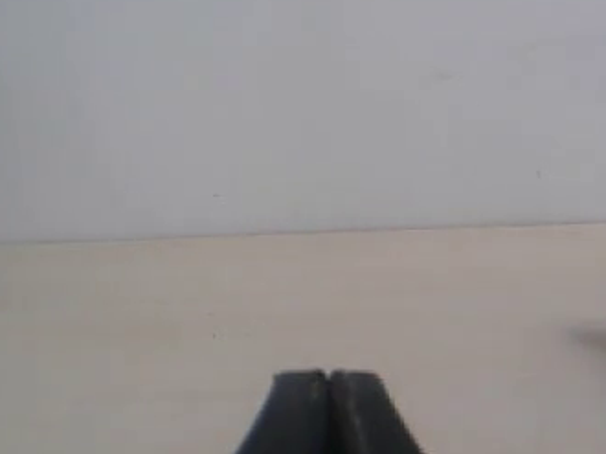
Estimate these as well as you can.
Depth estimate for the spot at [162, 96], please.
661 mm from the camera.

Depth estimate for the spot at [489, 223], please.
723 mm from the camera.

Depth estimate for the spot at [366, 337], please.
571 mm from the camera.

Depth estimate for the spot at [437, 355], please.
550 mm from the camera.

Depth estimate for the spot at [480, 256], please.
673 mm from the camera.

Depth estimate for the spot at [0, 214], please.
695 mm from the camera.

